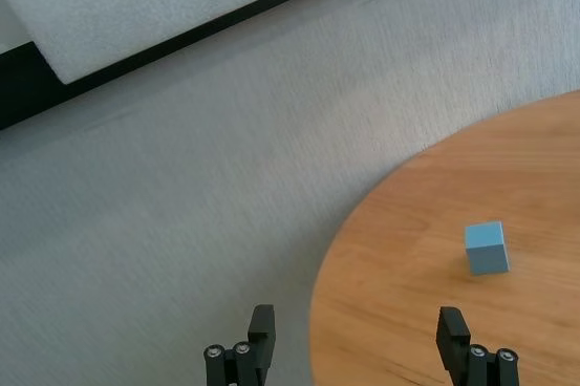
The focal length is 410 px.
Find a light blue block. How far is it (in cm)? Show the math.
Position in the image: (486, 243)
Opposite edges: (481, 223), (490, 273)
Apparent size = √((490 − 481)² + (273 − 223)²) = 51 px
True size ≈ 4.2 cm
Distance = focal length × true size ÷ apparent size = 410 × 4.2 ÷ 51 = 33.8 cm
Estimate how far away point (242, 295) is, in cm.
56.4
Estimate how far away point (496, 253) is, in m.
0.328
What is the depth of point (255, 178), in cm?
50.8
